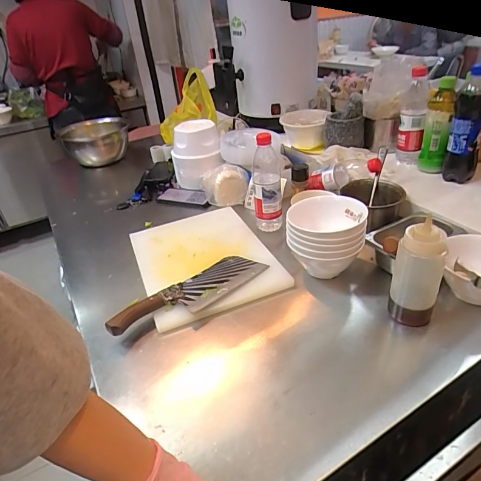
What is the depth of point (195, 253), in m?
0.788
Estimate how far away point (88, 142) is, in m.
1.397
